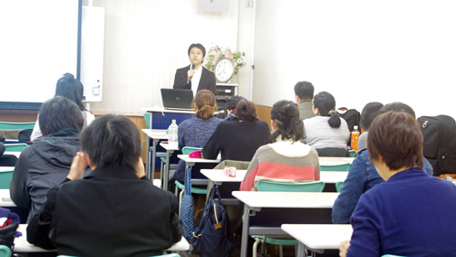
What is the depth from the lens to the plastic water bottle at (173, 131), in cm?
513.7
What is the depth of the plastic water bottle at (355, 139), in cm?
511.9
